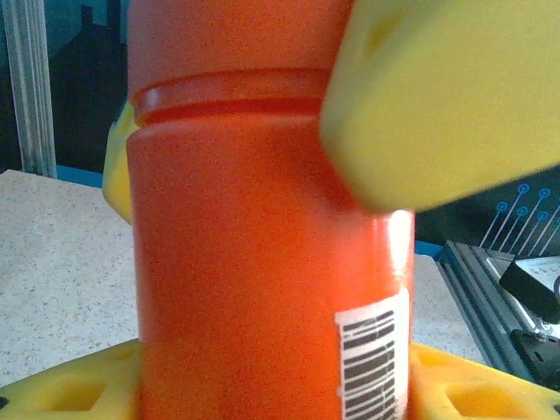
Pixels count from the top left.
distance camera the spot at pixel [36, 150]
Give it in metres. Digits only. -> 0.635
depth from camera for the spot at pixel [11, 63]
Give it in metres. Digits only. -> 0.565
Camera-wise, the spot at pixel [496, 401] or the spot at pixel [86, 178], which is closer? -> spot at pixel [496, 401]
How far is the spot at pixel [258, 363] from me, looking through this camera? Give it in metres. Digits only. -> 0.050
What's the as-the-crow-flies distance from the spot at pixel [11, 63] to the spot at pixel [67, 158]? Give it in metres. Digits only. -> 0.167
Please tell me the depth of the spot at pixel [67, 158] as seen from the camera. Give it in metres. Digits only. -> 0.670
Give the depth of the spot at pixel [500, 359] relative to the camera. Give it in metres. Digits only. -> 0.482
